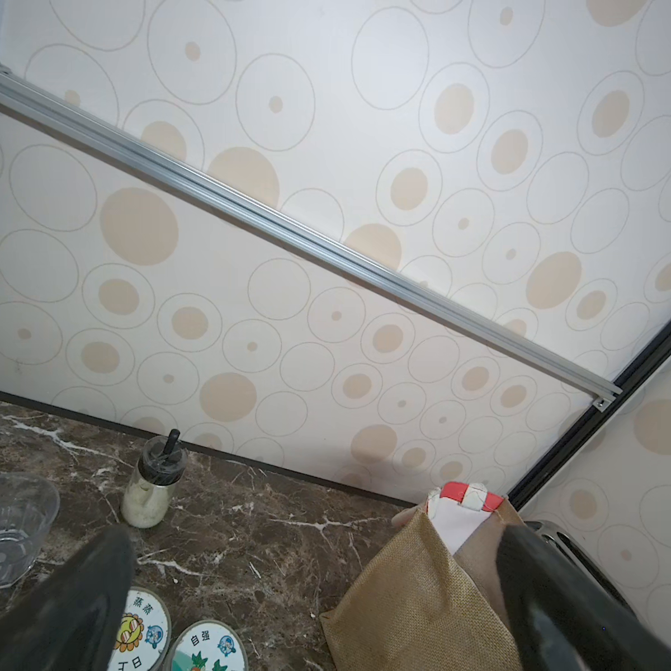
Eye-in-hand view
Which side of the fingers is the picture-lid jars at (142, 633) on, and how far over? Answer in metres. Digits only. Count left as positive.
0.166
Along the line the hand is pointing, how far ahead of the fingertips does the picture-lid jars at (142, 633) lie? Answer in metres. Digits only.
0.141
